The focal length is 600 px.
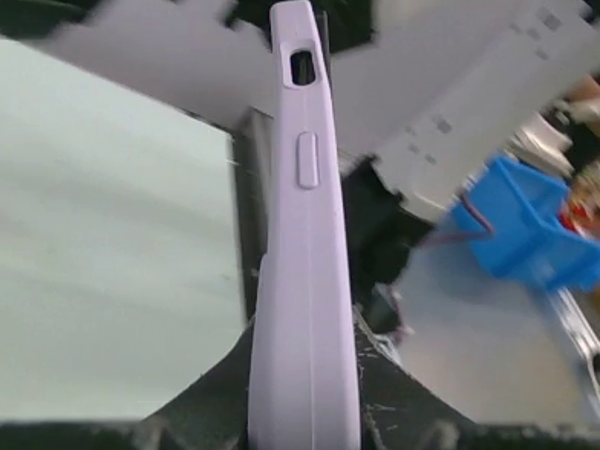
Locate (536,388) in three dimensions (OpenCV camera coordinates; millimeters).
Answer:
(288, 198, 714)

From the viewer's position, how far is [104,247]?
0.488 meters

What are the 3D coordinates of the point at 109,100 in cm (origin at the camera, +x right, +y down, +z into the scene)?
(-20.2, -13.3, 64.3)

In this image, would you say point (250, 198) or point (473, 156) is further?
point (250, 198)

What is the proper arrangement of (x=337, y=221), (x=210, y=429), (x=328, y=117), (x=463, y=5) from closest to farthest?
(x=210, y=429)
(x=337, y=221)
(x=328, y=117)
(x=463, y=5)

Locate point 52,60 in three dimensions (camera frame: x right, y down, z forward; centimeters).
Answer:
(-26.0, -17.3, 63.7)

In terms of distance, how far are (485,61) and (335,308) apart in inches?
16.42

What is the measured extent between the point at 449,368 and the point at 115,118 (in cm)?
44.0

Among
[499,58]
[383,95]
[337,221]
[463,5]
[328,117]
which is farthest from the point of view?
[383,95]

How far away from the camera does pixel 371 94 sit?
0.819m

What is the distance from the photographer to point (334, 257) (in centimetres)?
8.8

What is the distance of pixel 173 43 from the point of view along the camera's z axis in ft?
2.404

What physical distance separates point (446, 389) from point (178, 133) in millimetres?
399

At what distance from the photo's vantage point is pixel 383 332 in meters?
0.606

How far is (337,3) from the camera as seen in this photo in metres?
0.303

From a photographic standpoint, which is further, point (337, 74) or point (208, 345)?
point (337, 74)

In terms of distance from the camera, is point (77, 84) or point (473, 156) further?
point (77, 84)

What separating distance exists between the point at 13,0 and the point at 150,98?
0.541 m

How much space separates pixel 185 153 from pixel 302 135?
557 millimetres

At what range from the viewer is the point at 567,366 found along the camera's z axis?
80.0 centimetres

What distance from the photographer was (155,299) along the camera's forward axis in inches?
18.82

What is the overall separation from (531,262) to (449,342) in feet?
0.882

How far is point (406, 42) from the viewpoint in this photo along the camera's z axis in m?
0.776
